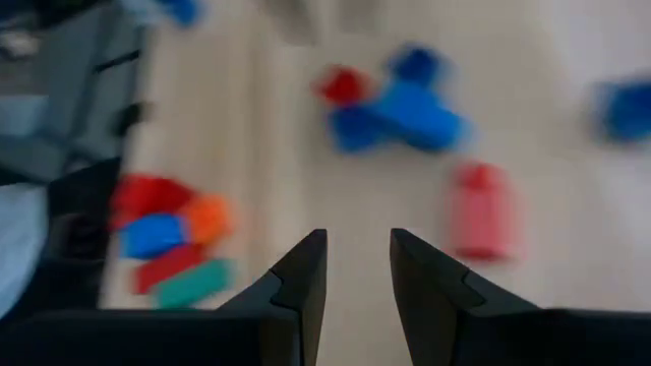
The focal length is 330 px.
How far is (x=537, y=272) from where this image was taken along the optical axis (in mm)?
194

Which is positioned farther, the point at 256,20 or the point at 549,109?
the point at 256,20

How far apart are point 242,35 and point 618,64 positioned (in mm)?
343

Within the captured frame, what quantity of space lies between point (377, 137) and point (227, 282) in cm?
16.8

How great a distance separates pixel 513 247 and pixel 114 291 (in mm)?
345

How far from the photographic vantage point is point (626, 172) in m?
0.194

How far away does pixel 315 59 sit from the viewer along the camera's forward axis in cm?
32.0

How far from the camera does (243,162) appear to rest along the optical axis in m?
0.310

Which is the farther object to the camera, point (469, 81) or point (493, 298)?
point (469, 81)

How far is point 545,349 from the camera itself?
0.040 metres

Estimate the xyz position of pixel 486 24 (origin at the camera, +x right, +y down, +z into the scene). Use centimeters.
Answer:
(12.8, -12.8, 26.2)

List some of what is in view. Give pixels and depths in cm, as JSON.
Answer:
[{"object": "red block", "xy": [479, 212], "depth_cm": 18.9}]

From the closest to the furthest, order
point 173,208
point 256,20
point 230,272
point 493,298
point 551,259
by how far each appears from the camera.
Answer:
point 493,298 → point 551,259 → point 230,272 → point 173,208 → point 256,20

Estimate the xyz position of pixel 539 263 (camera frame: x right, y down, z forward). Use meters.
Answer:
(0.127, 0.047, 0.195)

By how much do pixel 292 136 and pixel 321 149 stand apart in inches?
1.36

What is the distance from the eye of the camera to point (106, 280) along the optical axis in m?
0.324

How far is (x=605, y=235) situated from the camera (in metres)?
0.188

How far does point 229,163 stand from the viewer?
1.040 ft
